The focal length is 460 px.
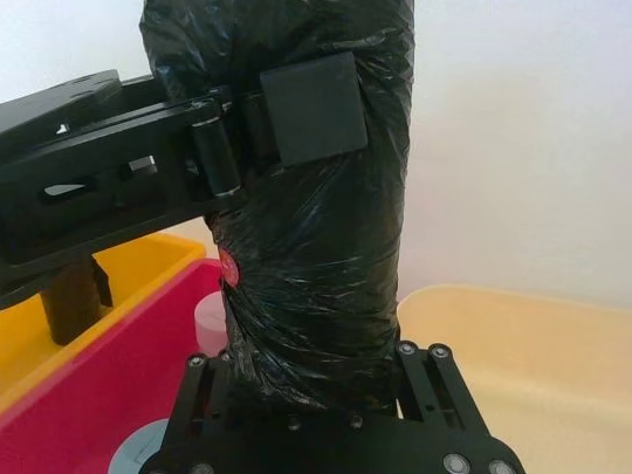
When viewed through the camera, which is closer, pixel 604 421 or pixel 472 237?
pixel 604 421

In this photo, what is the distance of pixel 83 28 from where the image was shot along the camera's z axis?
44.6 cm

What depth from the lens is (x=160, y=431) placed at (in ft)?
0.707

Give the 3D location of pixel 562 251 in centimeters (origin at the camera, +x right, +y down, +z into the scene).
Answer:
(20.7, 1.2, 39.8)

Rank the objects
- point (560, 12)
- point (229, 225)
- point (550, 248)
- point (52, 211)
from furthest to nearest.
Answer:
point (550, 248) > point (560, 12) > point (229, 225) > point (52, 211)

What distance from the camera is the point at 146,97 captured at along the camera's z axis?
0.112 metres

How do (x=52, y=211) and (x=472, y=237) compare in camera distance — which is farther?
(x=472, y=237)

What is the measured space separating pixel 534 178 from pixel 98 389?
36.0 cm

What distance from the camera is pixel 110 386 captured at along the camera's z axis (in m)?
0.306

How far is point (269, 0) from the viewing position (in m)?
0.079

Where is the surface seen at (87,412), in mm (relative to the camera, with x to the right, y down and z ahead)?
(-145, 112, 288)

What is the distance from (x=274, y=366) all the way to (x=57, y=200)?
0.067m

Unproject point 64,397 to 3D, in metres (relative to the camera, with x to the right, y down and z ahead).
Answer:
(-0.150, 0.096, 0.269)

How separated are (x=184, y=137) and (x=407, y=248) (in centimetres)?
37.8

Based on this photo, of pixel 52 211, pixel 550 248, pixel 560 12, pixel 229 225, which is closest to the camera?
pixel 52 211

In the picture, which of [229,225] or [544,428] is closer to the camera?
[229,225]

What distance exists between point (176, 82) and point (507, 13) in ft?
1.048

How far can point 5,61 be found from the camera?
498 millimetres

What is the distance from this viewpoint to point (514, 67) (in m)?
0.347

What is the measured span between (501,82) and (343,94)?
1.038 feet

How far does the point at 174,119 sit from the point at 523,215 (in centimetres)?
37.2

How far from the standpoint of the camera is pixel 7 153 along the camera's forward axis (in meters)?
0.069

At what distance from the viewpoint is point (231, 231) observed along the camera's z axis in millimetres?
101
